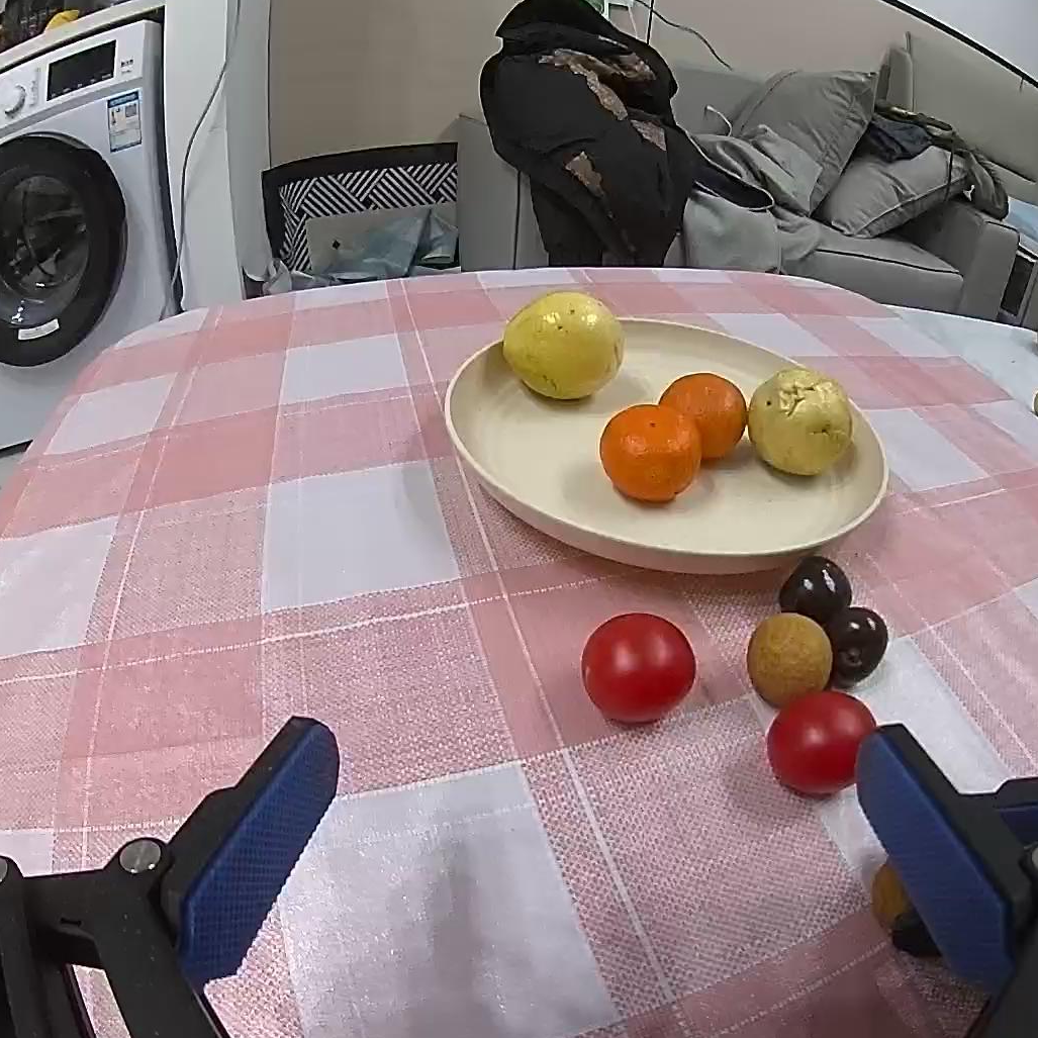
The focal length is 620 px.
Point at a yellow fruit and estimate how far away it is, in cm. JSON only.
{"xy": [562, 344], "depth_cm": 26.6}
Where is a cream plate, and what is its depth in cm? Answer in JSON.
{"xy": [531, 461], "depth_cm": 26.1}
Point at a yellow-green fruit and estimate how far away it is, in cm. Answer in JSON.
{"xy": [799, 420], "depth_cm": 24.2}
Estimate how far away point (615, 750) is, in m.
0.168
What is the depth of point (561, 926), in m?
0.128
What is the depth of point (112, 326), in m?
0.863
